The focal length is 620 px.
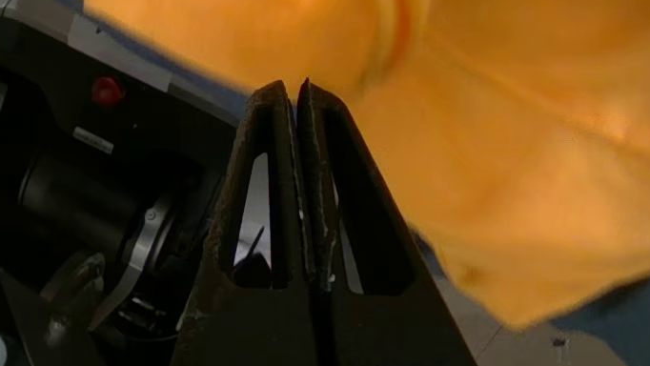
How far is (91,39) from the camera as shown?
52.1 centimetres

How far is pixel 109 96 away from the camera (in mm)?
532

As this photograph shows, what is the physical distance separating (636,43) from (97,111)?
49.1 centimetres

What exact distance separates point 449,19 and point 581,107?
34 millimetres

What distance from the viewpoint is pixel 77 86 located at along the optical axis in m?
0.535

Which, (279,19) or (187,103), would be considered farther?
(187,103)

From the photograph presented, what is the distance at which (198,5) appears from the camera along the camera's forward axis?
0.134 metres

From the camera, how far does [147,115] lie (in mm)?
543

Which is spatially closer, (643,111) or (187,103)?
(643,111)

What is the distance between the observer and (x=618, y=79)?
0.454ft

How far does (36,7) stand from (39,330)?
13.88 inches

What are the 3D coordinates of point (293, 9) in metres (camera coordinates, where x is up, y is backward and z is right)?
(0.038, -0.131, -0.007)

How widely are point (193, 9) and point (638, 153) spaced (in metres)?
0.100

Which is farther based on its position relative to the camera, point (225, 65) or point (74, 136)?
point (74, 136)

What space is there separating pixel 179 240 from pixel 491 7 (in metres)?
0.522

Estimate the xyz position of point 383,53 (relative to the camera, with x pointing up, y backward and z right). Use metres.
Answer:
(0.028, -0.136, 0.012)

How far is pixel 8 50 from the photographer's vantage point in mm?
533

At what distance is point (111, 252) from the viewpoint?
0.609 metres

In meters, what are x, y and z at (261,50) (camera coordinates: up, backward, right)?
(0.029, -0.135, -0.014)

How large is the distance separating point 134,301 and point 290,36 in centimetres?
54.1

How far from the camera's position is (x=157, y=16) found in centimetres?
13.7
